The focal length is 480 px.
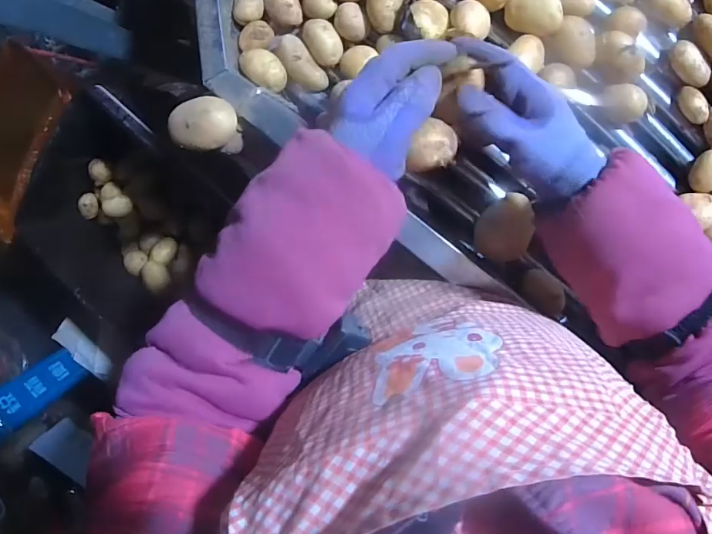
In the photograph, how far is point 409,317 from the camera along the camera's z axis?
36.6cm

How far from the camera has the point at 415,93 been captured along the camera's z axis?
0.853ft

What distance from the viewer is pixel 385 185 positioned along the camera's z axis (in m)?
0.272

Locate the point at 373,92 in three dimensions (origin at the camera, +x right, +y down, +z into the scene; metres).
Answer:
(0.010, -0.105, 0.272)

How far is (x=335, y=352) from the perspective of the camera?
330mm

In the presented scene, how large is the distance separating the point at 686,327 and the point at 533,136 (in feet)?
0.563

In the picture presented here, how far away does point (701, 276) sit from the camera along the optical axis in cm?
25.3

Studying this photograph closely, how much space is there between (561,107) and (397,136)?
11.3 centimetres

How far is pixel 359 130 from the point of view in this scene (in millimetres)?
257

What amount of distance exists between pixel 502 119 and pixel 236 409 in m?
0.244

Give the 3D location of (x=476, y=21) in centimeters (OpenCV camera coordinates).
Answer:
(10.2, -20.6, 35.4)

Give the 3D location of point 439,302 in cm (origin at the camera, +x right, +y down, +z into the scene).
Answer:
(6.5, 2.8, 36.8)

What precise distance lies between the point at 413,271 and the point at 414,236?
0.035 meters

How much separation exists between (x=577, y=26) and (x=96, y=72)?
122.3 cm

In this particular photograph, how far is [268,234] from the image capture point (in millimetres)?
251

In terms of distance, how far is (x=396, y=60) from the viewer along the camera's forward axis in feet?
0.919

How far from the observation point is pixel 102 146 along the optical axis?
0.676 meters
